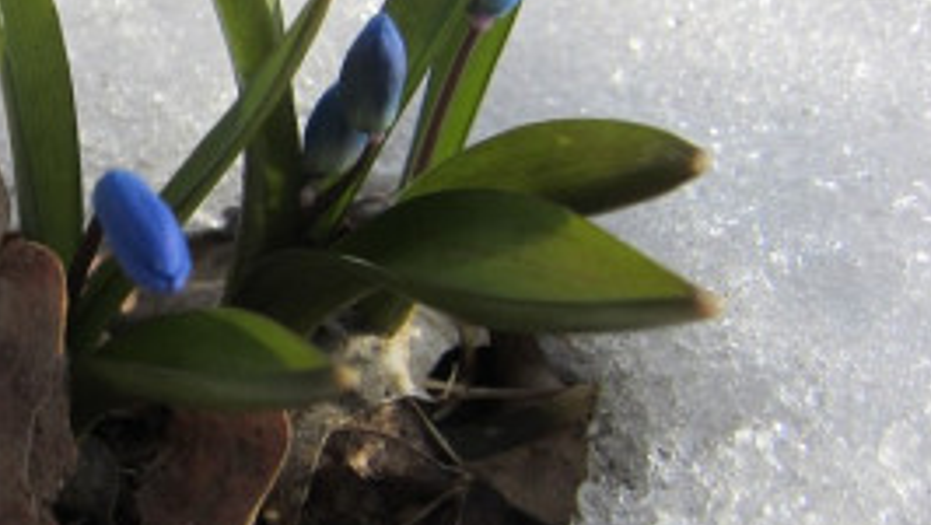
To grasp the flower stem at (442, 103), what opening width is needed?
0.2 cm

